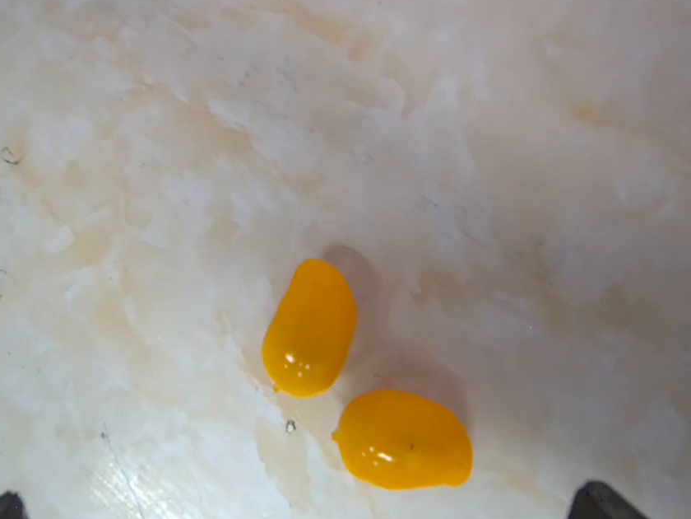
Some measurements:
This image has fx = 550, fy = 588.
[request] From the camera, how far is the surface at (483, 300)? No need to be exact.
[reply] 19 cm
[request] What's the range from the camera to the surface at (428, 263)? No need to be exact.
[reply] 19 cm
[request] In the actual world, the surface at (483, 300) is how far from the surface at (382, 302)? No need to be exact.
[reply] 3 cm
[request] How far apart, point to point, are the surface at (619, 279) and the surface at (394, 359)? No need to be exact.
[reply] 7 cm
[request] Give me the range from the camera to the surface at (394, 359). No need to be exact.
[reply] 19 cm
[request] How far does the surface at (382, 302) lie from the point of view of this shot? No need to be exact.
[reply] 19 cm
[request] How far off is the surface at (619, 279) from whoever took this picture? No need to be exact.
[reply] 18 cm
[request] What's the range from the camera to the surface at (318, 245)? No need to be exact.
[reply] 19 cm
